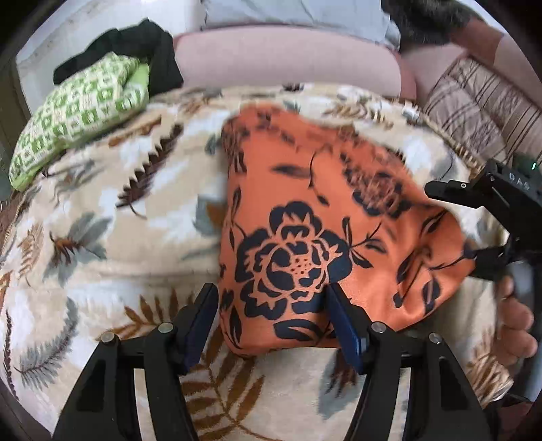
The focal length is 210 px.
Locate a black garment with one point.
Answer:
(136,41)

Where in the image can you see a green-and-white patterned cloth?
(78, 112)

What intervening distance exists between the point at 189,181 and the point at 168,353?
9.65 inches

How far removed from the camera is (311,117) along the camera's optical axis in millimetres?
363

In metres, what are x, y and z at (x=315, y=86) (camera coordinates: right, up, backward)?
(0.113, 0.367, -0.418)

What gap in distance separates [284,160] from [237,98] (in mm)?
343

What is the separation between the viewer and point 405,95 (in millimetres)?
427

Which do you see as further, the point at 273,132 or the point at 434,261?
the point at 273,132

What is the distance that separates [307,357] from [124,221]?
264mm

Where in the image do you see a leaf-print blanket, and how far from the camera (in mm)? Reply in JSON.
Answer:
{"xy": [112, 217], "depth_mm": 228}

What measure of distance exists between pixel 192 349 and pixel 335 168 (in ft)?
0.587

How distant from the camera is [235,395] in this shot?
131 millimetres

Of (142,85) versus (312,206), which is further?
(142,85)

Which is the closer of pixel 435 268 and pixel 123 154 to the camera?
pixel 435 268

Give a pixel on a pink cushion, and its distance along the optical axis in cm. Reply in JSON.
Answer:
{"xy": [285, 58], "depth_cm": 37.8}

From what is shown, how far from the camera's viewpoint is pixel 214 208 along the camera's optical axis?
0.241 metres

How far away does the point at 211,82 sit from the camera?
401 mm

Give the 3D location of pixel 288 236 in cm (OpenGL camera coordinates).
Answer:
(1.2, -0.2, -13.3)

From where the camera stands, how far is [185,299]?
0.578 ft

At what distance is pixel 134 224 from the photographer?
22.4 cm

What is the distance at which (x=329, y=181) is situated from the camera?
16.8 cm

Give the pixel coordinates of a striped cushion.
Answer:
(481, 105)
